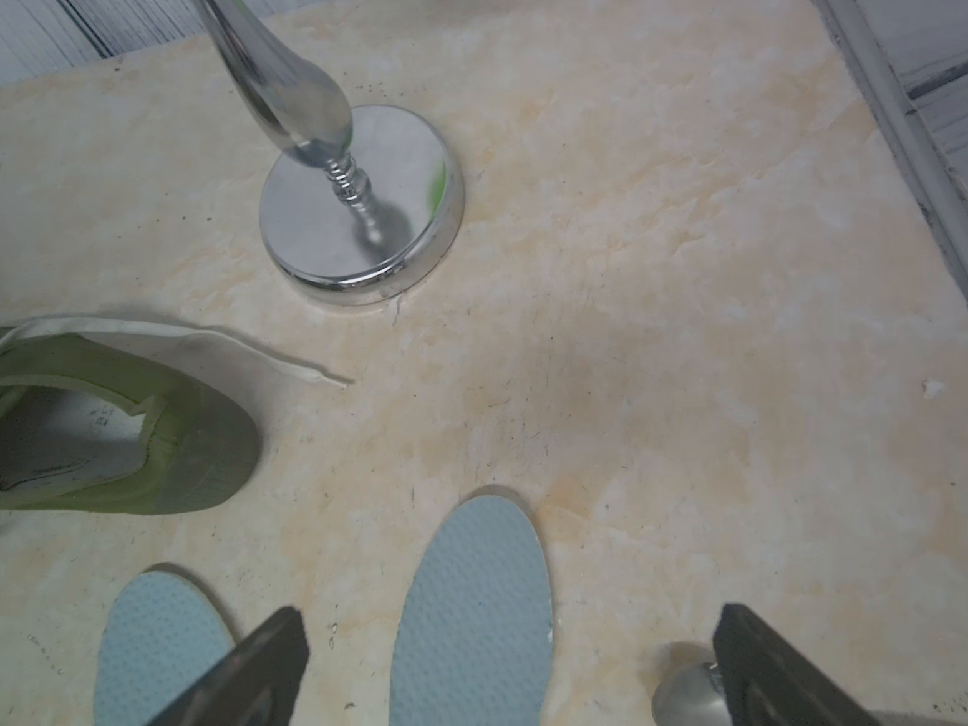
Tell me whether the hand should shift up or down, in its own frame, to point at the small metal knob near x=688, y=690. down
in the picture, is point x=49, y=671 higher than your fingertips Nope
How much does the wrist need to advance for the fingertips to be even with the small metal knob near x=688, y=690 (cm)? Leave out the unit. 4.9
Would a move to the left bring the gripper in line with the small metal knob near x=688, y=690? Nope
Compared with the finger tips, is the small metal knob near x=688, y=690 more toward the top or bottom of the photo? Bottom
